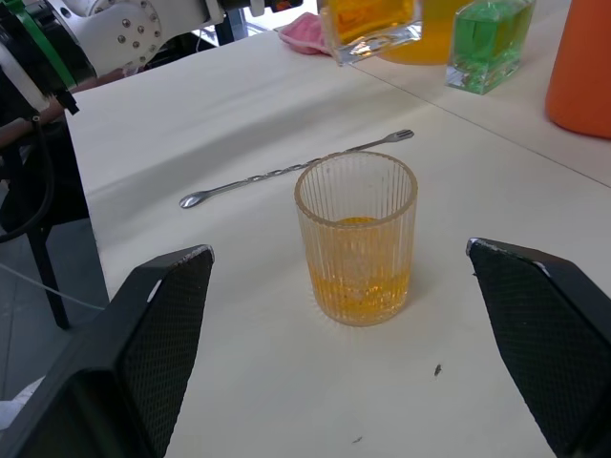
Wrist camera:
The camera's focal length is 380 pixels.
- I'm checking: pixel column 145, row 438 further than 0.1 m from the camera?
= no
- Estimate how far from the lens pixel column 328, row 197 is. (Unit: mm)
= 241
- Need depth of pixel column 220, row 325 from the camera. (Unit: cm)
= 25.9
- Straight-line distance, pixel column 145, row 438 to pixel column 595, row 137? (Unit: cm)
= 44.1
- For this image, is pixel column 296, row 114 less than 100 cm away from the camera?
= yes
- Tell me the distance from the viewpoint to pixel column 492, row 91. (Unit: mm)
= 452
